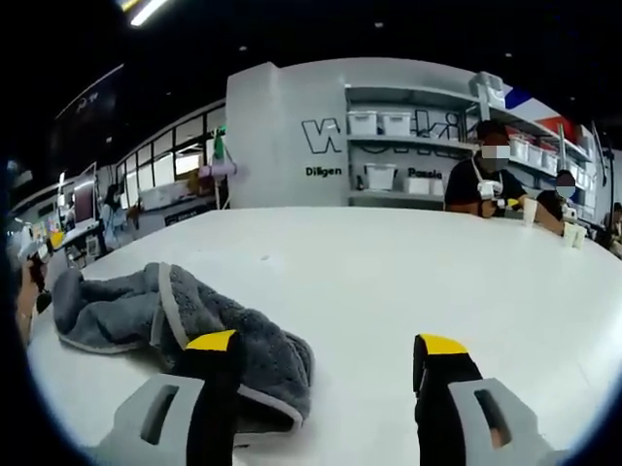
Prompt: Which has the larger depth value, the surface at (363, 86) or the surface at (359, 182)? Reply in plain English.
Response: My answer is the surface at (359, 182).

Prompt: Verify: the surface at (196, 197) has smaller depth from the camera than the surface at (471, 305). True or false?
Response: false

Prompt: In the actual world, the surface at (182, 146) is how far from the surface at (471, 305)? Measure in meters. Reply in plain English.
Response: 5.09 meters

